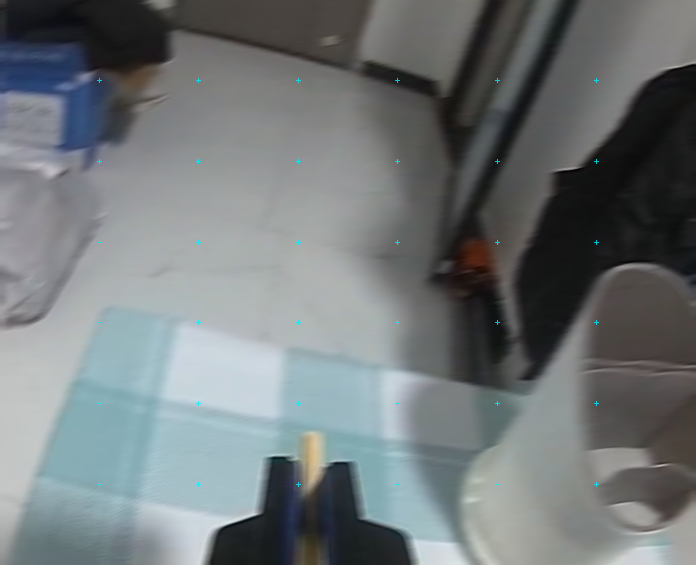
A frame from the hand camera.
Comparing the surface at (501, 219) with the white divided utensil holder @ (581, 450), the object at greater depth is the surface at (501, 219).
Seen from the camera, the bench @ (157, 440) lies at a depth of 0.31 m.
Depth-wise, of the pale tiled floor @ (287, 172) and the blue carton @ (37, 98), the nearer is the blue carton.
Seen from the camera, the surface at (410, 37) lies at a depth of 2.34 m.
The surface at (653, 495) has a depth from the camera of 0.26 m.
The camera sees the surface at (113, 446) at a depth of 0.29 m.
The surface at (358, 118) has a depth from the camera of 1.98 m.
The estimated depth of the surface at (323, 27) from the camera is 2.34 m.
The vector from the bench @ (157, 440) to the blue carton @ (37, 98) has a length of 1.09 m.
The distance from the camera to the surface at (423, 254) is 1.38 m.
